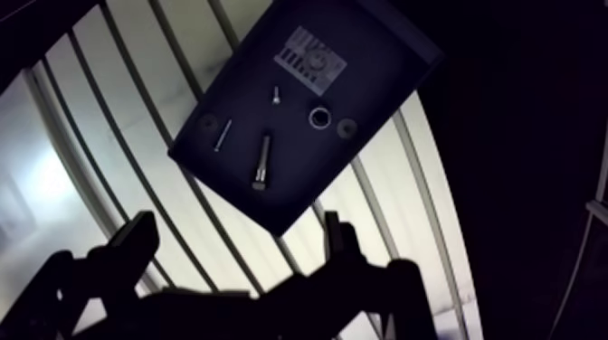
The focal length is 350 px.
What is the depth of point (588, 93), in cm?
109.1
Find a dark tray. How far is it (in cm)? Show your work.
Position in the image: (340, 51)
Edges: (240, 46), (360, 149)
Size in the image = √((360 − 240)² + (149 − 46)²) = 158 px
Actual size ≈ 12.7 cm
Distance from the camera = focal length × actual size / size in the image = 350 × 12.7 / 158 = 28.1 cm
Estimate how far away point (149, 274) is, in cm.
37.8
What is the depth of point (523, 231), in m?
1.358
